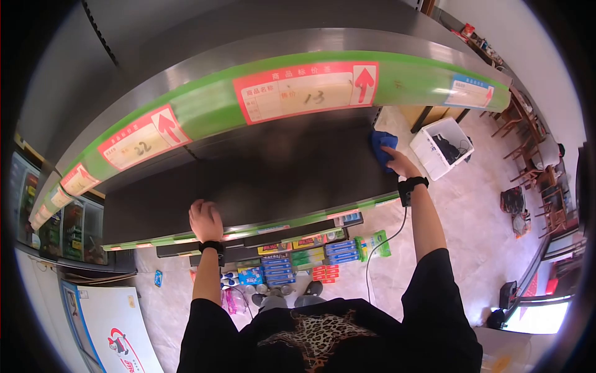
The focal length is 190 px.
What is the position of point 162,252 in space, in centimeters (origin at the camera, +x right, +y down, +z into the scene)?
(-78.3, 35.2, 82.7)

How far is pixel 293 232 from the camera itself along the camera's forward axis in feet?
2.83

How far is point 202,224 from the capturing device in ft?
1.44

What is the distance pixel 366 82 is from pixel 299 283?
1.32 meters

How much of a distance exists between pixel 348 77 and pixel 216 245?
458 millimetres

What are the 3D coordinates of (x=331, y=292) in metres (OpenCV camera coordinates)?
(0.213, 0.718, 1.194)

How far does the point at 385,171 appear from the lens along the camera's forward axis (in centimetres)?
52.3

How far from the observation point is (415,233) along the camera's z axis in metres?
0.35

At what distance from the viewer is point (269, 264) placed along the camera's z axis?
1259 mm

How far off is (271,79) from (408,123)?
2016 mm

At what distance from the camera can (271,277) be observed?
1.23 metres

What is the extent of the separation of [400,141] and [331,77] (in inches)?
75.90

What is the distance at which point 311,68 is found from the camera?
0.310 feet

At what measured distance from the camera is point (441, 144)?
1575 millimetres

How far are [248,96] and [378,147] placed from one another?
1.662 ft

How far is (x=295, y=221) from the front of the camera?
493mm

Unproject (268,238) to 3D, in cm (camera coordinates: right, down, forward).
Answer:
(-15.4, 23.0, 87.5)

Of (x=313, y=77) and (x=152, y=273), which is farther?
(x=152, y=273)

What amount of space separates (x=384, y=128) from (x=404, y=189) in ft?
4.71

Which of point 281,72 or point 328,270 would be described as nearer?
point 281,72
